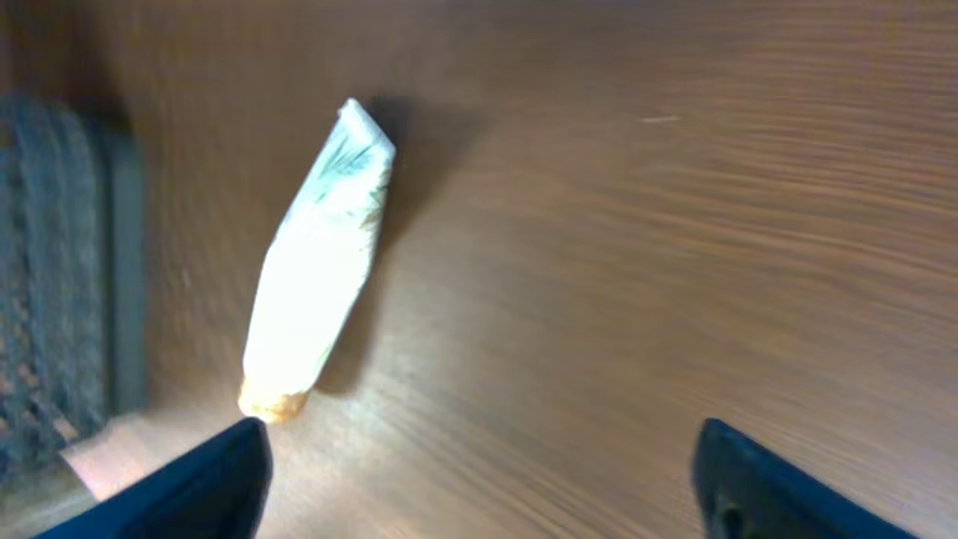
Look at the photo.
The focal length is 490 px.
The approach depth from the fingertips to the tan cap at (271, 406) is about 187 millimetres.
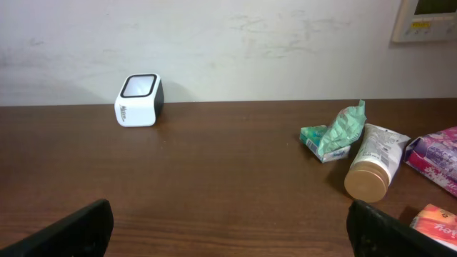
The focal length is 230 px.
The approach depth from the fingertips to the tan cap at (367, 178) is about 170 millimetres.
